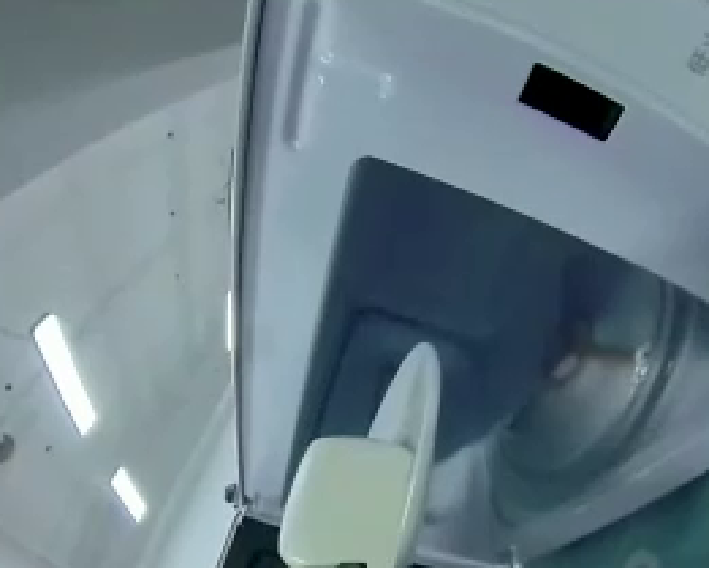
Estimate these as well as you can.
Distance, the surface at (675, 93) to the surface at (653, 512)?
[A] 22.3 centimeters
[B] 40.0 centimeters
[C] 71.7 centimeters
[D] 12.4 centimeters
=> A
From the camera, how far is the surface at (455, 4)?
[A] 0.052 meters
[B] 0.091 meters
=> B
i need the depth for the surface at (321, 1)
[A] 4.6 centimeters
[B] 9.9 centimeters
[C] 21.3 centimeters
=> B
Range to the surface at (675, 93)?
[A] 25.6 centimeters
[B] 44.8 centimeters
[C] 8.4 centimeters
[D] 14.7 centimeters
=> C
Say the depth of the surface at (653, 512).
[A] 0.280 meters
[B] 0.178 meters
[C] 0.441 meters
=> B
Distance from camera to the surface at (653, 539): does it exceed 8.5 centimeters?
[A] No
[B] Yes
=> B
